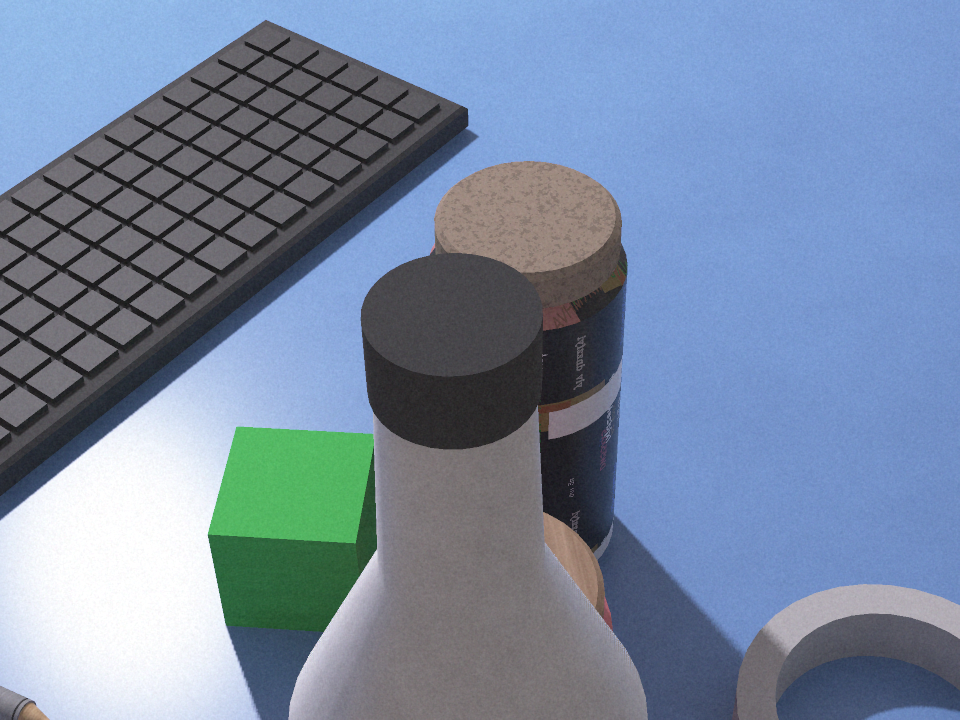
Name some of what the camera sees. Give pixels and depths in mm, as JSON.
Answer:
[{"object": "keyboard", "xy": [187, 220], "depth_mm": 747}]

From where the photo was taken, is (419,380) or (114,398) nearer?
(419,380)

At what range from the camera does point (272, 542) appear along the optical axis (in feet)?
1.88

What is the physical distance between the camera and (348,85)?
818 mm

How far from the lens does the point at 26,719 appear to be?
57.3 cm

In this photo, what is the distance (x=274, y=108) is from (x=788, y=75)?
0.834 feet

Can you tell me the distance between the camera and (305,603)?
0.60 m

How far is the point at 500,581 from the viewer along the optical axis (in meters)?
0.31

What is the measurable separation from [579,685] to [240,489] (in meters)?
0.28

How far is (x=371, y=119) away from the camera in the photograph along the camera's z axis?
2.626 feet

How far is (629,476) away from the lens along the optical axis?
0.66 metres

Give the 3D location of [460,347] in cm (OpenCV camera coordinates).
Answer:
(-0.3, -0.2, 27.5)

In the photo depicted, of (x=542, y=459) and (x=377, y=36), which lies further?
(x=377, y=36)

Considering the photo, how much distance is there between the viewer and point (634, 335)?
28.10 inches

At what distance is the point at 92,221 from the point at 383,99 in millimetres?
152

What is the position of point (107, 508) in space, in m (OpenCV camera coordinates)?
(-0.142, 0.057, 0.650)

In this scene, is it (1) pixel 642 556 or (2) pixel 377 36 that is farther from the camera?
(2) pixel 377 36

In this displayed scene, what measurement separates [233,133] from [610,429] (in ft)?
0.98
